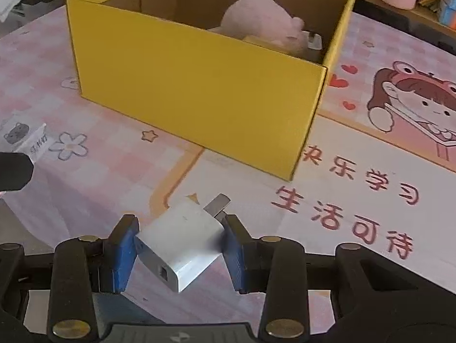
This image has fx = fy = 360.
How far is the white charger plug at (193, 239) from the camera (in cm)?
13.6
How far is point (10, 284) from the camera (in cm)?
6.9
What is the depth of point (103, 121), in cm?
36.6
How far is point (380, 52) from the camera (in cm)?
50.8
